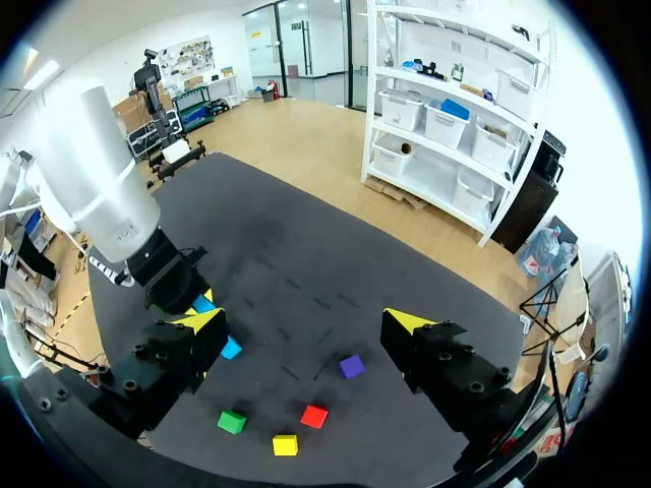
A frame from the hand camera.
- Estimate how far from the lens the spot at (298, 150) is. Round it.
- 210 cm, roughly.
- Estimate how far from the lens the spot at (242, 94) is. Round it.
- 348 cm, roughly.
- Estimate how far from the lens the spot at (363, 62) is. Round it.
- 229 cm, roughly.
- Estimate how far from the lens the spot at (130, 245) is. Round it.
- 16 cm, roughly.
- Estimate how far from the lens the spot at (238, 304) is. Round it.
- 37 cm, roughly.
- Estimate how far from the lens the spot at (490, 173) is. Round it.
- 91 cm, roughly.
